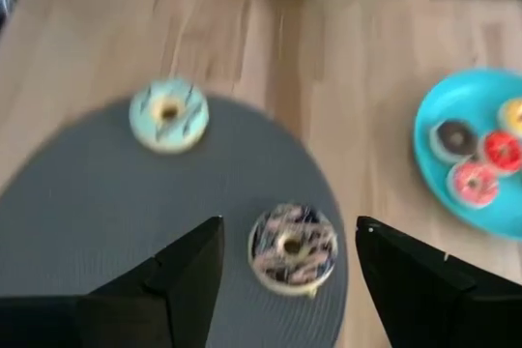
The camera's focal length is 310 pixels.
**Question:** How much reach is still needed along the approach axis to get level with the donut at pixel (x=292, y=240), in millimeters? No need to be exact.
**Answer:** 160

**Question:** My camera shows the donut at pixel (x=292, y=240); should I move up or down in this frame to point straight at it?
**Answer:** down

